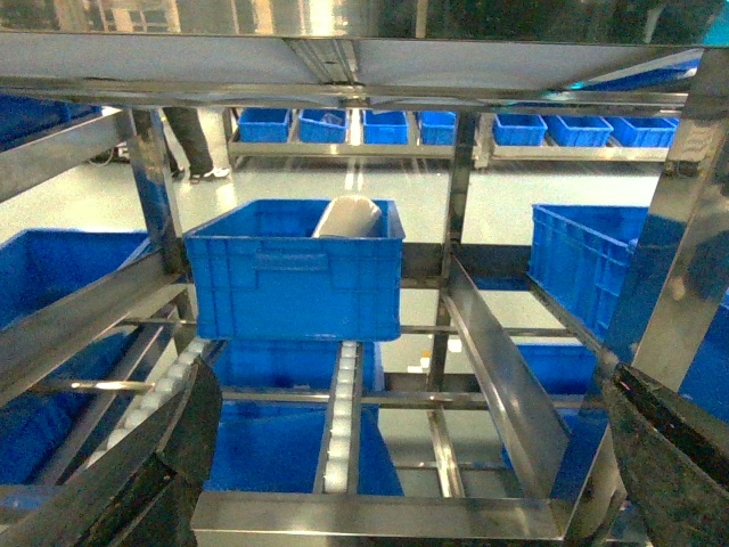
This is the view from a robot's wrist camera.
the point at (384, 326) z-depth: 70 cm.
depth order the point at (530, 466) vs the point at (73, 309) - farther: The point at (73, 309).
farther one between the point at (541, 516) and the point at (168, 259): The point at (168, 259).
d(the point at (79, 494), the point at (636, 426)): 10 cm.
